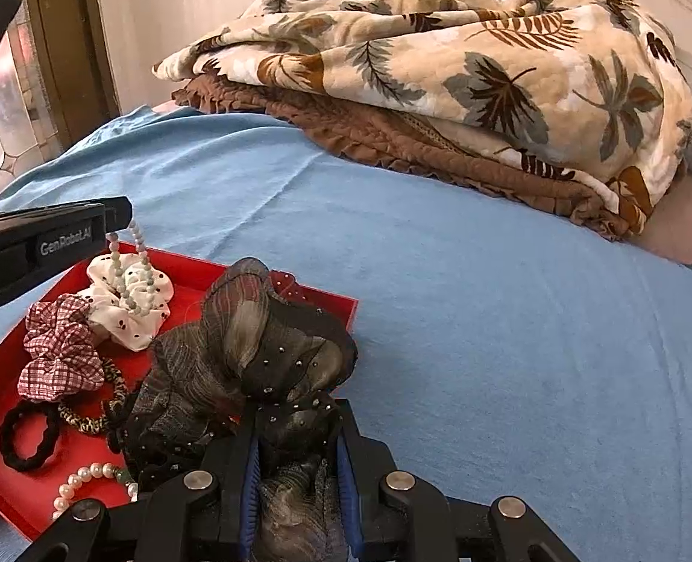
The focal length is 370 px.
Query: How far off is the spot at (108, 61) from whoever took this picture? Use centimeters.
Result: 81.7
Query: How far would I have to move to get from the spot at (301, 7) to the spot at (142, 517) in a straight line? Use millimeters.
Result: 809
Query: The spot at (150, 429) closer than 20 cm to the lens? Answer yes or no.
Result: yes
